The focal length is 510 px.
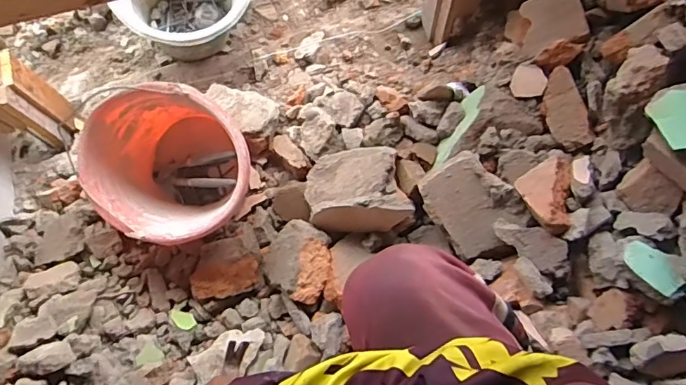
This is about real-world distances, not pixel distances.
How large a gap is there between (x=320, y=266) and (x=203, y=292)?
194 millimetres

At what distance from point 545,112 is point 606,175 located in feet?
0.471

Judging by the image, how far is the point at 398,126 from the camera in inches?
37.27

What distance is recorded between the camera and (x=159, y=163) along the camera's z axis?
0.928m

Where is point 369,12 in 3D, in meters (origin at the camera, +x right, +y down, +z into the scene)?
(0.062, -0.412, 1.155)

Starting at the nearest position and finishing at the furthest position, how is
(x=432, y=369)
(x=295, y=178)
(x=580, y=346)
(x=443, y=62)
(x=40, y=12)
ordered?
(x=432, y=369) → (x=40, y=12) → (x=580, y=346) → (x=295, y=178) → (x=443, y=62)

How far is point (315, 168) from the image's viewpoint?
91.3 centimetres

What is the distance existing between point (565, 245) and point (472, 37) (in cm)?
50.6

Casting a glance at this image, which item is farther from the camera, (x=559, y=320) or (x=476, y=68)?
(x=476, y=68)

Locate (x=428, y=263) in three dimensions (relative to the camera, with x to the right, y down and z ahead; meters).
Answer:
(0.079, 0.065, 0.463)

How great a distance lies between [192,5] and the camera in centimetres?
108.1

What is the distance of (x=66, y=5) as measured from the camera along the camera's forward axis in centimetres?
66.9

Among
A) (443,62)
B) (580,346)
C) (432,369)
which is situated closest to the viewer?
(432,369)

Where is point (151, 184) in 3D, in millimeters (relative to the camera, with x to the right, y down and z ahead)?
(-336, -15, 907)

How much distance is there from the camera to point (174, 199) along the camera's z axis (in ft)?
3.012

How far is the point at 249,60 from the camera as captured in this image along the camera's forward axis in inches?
41.51

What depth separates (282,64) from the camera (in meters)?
1.052

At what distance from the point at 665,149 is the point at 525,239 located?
0.233 m

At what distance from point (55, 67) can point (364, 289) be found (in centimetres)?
97.3

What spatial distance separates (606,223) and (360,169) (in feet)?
1.355

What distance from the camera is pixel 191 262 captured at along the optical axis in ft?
2.891

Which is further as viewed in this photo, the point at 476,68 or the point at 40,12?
the point at 476,68
